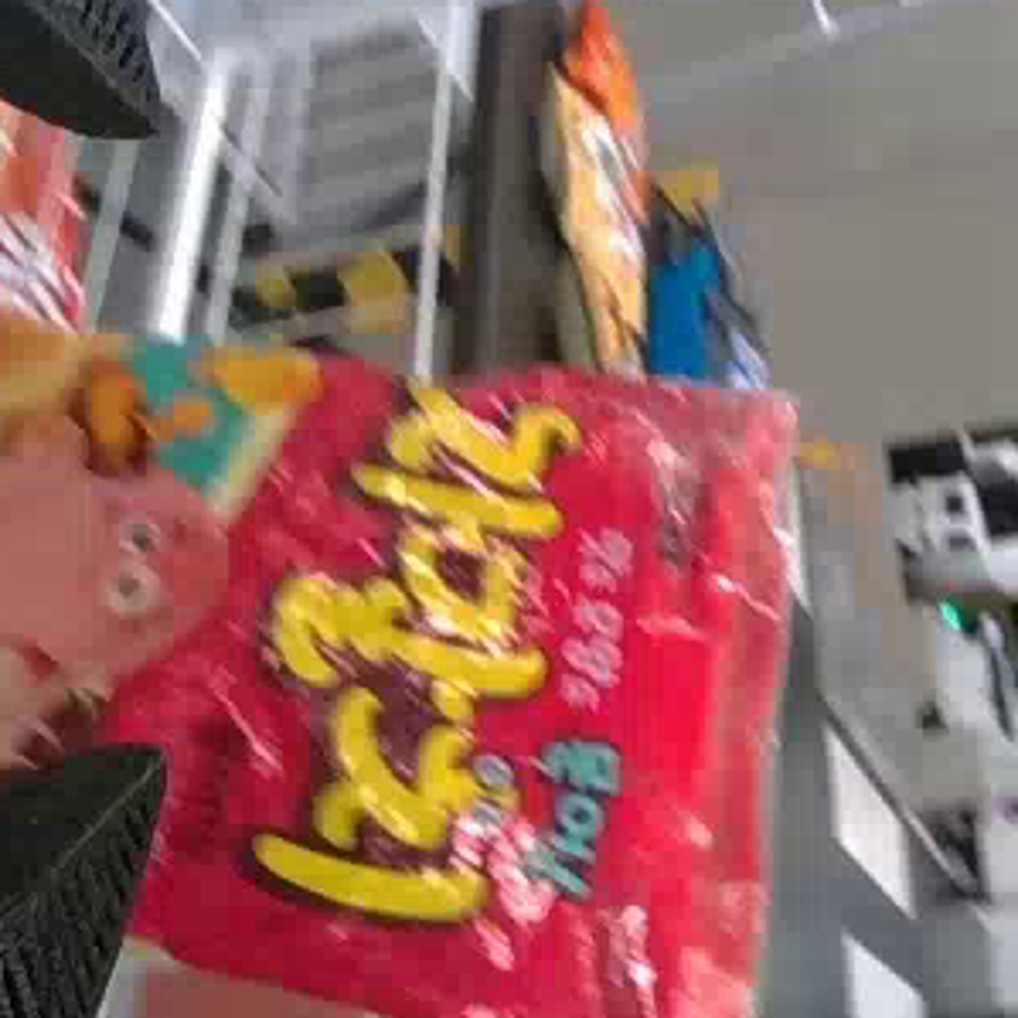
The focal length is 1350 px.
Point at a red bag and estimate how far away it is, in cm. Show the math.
Position in the image: (447, 645)
Opposite edges: (206, 965), (324, 361)
Size in the image = √((324 − 206)² + (965 − 361)²) = 615 px
Real size ≈ 12.9 cm
Depth = focal length × real size ÷ size in the image = 1350 × 12.9 ÷ 615 = 28.3 cm
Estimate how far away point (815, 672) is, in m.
5.921
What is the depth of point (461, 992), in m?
0.246
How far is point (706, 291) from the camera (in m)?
1.678
